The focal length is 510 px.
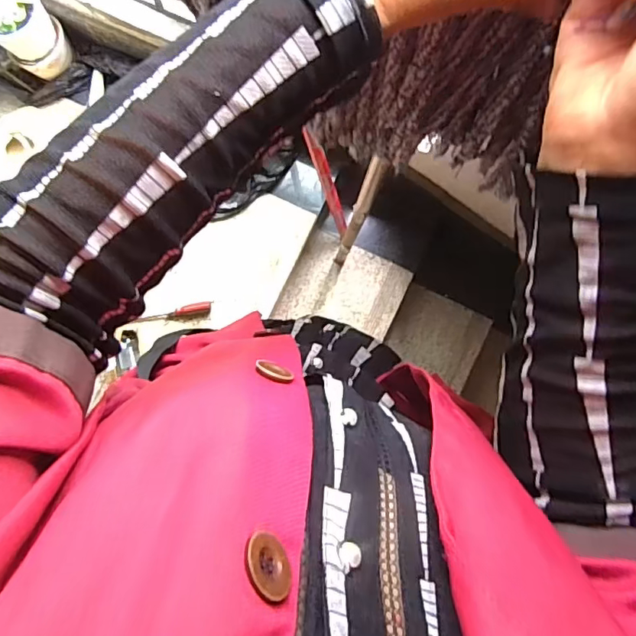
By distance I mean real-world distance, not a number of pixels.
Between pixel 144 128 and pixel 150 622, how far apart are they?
165 mm

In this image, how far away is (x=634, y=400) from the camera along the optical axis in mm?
265

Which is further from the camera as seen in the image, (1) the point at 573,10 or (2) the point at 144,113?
(1) the point at 573,10

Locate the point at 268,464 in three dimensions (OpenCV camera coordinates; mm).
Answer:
(-20, 52, 193)

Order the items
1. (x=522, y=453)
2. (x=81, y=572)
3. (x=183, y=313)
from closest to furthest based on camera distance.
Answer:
(x=81, y=572) < (x=522, y=453) < (x=183, y=313)

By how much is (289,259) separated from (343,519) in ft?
3.136

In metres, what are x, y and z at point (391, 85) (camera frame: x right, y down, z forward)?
(0.050, -0.169, 0.350)

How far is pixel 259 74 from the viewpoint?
0.637ft

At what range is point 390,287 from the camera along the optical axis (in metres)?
1.274

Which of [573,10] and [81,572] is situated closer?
[81,572]

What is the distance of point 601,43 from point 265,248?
935 mm

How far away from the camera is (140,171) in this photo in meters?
0.190

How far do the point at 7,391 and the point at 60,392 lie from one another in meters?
0.021

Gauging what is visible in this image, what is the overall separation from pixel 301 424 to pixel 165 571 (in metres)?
0.079

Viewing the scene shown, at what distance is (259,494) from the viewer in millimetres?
183

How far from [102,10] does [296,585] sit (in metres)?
1.155

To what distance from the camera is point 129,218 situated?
196 mm

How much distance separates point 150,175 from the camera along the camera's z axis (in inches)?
7.55

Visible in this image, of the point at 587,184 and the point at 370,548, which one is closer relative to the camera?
the point at 370,548

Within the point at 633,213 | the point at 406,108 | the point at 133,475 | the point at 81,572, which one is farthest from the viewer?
the point at 406,108

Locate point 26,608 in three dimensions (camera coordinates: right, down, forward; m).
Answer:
(-0.084, 0.081, 0.147)

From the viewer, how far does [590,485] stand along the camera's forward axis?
27.9 centimetres

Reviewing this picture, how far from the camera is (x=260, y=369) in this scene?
251 mm
